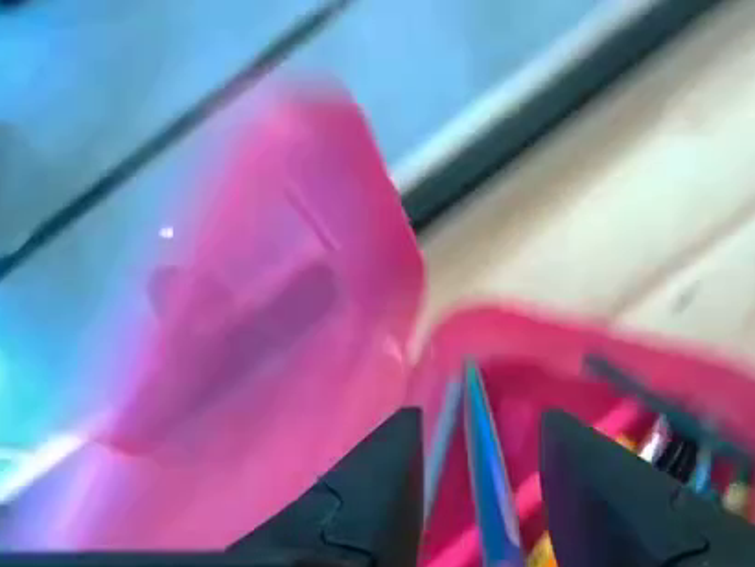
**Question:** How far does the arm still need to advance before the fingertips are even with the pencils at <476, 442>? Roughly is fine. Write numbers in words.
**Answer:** Twelve centimetres

